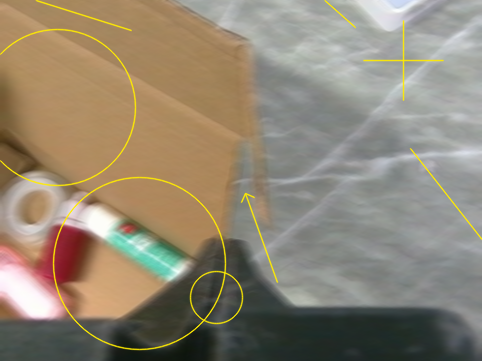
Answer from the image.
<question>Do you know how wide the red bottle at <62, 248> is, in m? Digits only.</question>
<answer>0.020</answer>
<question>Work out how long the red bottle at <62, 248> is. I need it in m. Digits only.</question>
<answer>0.059</answer>
